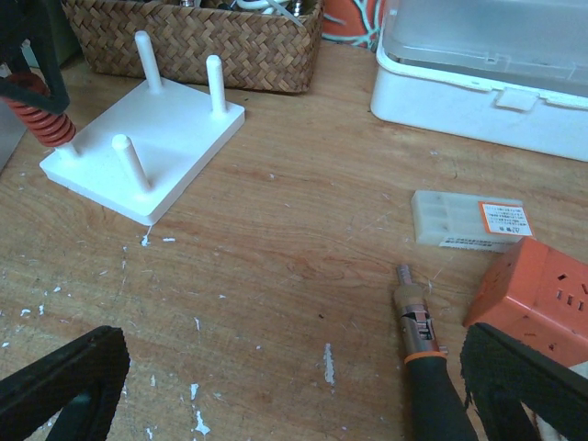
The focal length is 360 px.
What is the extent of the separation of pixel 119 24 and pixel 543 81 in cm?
40.9

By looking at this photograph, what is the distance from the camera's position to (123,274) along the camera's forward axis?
0.273 metres

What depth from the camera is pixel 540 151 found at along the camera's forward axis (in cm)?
37.8

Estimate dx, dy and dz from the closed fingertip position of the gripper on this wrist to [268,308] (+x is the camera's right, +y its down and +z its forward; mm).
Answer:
(-17, 33, 169)

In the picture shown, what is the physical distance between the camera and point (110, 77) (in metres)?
0.413

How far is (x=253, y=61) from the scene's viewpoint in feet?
1.212

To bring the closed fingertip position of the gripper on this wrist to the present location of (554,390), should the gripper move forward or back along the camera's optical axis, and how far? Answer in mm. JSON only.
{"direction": "back", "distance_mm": 34}

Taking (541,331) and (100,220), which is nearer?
(541,331)

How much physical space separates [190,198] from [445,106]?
0.875 ft

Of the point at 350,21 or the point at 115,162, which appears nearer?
the point at 115,162

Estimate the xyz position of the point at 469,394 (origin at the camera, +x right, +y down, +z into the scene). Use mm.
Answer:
(121, 118, 238)

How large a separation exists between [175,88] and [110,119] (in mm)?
75

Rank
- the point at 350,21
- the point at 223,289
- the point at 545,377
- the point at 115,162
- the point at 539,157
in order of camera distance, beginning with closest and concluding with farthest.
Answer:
the point at 545,377, the point at 223,289, the point at 115,162, the point at 539,157, the point at 350,21

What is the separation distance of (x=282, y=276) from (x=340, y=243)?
0.189 feet

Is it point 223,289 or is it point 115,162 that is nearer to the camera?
point 223,289

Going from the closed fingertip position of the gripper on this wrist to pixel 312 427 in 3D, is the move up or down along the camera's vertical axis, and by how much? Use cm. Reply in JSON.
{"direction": "down", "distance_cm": 9.7}

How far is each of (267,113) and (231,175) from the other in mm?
98

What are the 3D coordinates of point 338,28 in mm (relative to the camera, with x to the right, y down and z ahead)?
(69, -273, 511)

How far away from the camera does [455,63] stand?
12.79 inches

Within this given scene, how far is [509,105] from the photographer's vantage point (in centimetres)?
33.7

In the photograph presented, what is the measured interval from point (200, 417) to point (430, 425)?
138mm

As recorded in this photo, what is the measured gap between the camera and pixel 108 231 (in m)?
0.294

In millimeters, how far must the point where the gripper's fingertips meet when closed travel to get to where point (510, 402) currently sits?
52

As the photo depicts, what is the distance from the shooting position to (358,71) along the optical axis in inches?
17.80

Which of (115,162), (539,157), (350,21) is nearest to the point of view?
(115,162)

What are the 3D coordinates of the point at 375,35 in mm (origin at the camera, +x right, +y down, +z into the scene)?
(120, -262, 506)

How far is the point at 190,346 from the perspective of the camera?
24.5cm
